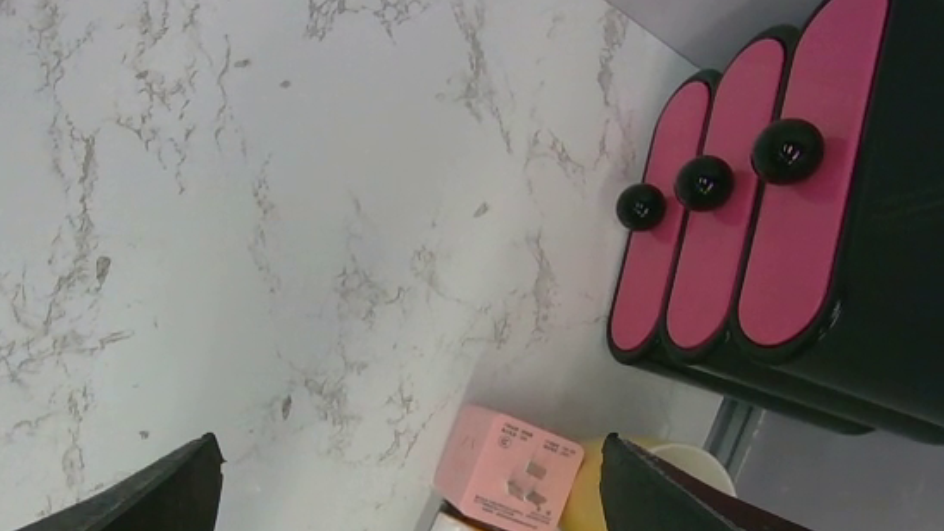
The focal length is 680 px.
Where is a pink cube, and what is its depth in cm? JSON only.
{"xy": [510, 473], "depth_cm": 37.5}
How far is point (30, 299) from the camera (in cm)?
36.5
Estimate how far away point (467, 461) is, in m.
0.383
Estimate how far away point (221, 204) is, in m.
0.392
